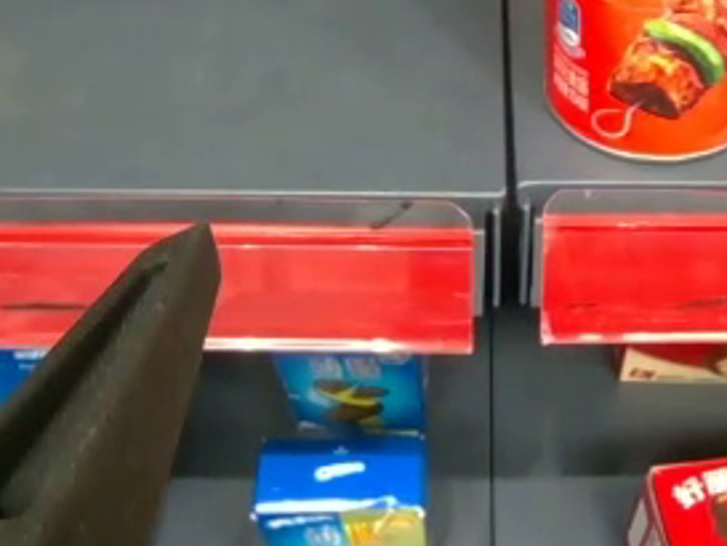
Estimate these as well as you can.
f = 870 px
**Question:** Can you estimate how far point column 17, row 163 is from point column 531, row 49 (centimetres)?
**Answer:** 15.6 cm

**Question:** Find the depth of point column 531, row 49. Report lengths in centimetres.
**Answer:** 26.9 cm

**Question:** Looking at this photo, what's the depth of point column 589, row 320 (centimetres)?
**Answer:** 24.2 cm

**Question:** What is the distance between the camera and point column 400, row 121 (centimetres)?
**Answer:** 25.8 cm

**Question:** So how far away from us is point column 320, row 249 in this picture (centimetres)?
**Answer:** 24.5 cm

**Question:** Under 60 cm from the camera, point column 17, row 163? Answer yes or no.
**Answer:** yes

